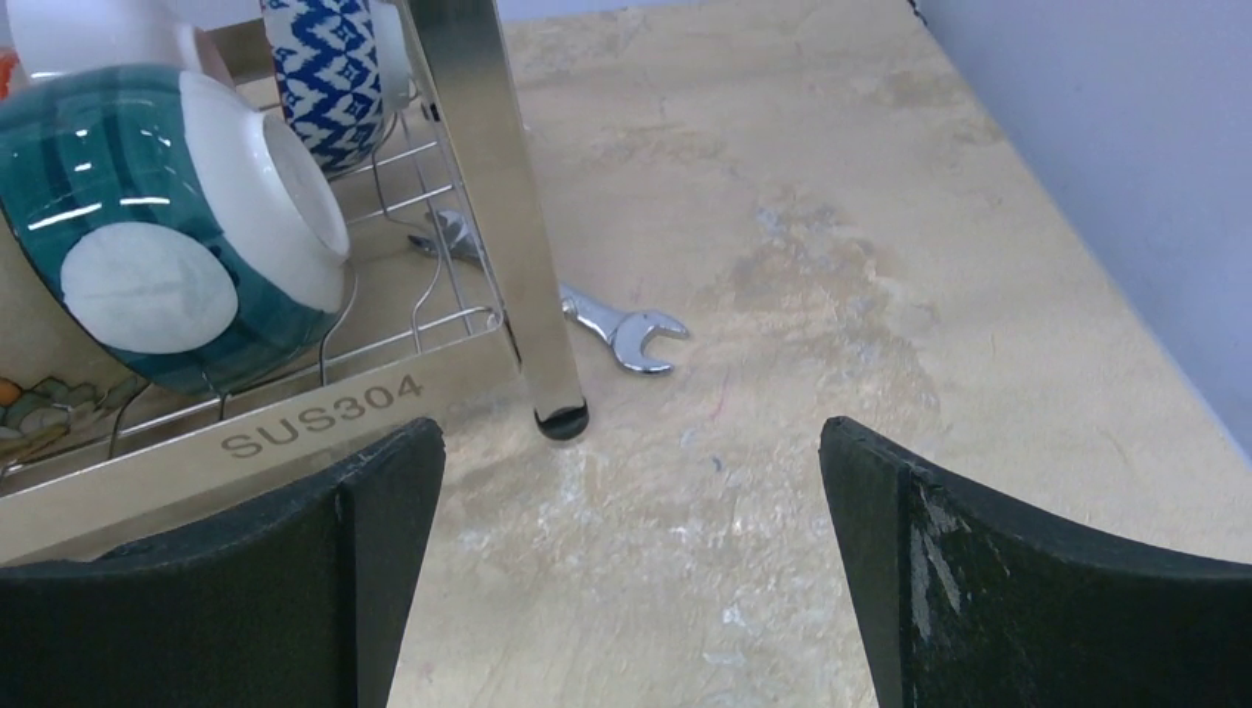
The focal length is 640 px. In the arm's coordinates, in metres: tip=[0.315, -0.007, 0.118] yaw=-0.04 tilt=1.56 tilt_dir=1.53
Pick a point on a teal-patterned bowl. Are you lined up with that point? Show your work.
Teal-patterned bowl: pixel (172, 210)
Where the gripper would land if lowered vertically: (662, 589)
Gap right in the picture ≈ -0.133 m
Gap up in the picture ≈ 0.071 m
Picture right, in the arm's axes = (cos(yaw), sin(yaw)) = (cos(-0.04), sin(-0.04)) = (0.999, -0.040)
Picture up, in the arm's axes = (-sin(yaw), cos(yaw)) = (0.040, 0.999)
Move = gap right × picture right + gap up × picture up = -0.133 × (0.999, -0.040) + 0.071 × (0.040, 0.999) = (-0.130, 0.076) m
Target = tip + move = (0.315, -0.007) + (-0.130, 0.076) = (0.185, 0.069) m
Length of the move = √((-0.130)² + 0.076²) = 0.151 m
Lined up (within 0.02 m)? 0.151 ≥ 0.02, so no
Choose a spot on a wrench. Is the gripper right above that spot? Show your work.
Wrench: pixel (628, 331)
Where the gripper would land if lowered vertically: (662, 589)
Gap right in the picture ≈ -0.012 m
Gap up in the picture ≈ 0.118 m
Picture right, in the arm's axes = (cos(yaw), sin(yaw)) = (cos(-0.04), sin(-0.04)) = (0.999, -0.040)
Picture up, in the arm's axes = (-sin(yaw), cos(yaw)) = (0.040, 0.999)
Move = gap right × picture right + gap up × picture up = -0.012 × (0.999, -0.040) + 0.118 × (0.040, 0.999) = (-0.007, 0.118) m
Target = tip + move = (0.315, -0.007) + (-0.007, 0.118) = (0.308, 0.111) m
Length of the move = √((-0.007)² + 0.118²) = 0.118 m
Lined up (within 0.02 m)? 0.118 ≥ 0.02, so no
